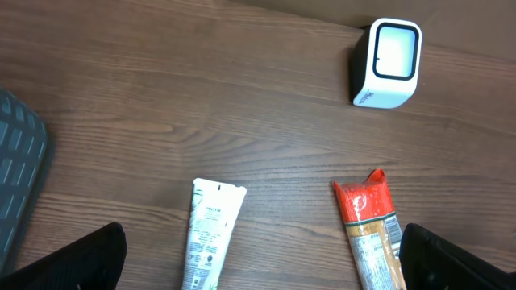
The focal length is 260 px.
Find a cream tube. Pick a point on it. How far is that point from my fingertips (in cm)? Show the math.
Where the fingertips would meet: at (257, 238), depth ≈ 9.5 cm
Cream tube: at (218, 198), depth ≈ 36.9 cm
Ahead = object depth - fingertip depth = 36.9 - 9.5 = 27.4 cm
Right of the fingertips ≈ -5.8 cm
Down from the fingertips ≈ 4.1 cm
Straight-line distance = √(ahead² + right² + down²) = √(27.4² + (-5.8)² + 4.1²) = 28.3 cm
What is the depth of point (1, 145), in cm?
25.8
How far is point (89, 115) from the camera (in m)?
0.39
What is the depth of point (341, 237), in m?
0.40
